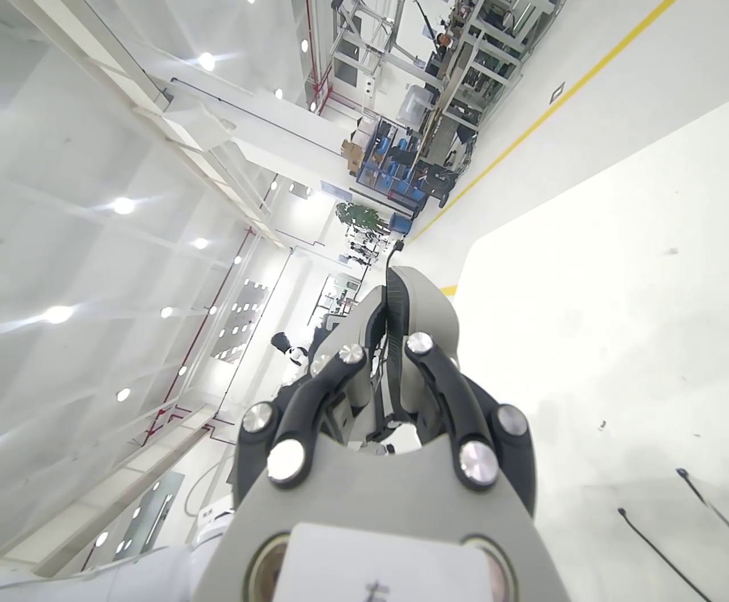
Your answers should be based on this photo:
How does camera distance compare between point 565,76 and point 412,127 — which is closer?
point 565,76

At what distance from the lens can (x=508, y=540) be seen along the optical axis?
4.9 centimetres

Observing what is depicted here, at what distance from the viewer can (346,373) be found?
3.15 inches

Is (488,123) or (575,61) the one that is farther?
(488,123)

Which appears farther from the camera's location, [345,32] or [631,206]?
[345,32]

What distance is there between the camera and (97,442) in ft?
15.050

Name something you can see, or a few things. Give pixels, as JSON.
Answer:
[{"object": "thin black plastic zip tie", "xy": [393, 252]}]

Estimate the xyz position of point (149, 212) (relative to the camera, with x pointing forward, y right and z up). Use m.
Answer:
(4.429, -4.128, 1.205)

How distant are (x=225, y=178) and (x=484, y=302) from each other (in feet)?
19.848

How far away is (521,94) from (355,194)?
2.922 m

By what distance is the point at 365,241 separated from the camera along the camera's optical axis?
631.0cm

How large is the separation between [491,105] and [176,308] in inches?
281.82

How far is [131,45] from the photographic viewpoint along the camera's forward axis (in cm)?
306.5

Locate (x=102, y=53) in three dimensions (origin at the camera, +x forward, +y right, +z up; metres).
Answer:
(2.723, -3.088, 2.472)

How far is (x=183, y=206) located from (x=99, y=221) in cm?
146.8

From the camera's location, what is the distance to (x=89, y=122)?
326.3 centimetres

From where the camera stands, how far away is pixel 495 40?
309.0cm

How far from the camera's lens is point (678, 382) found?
0.238m
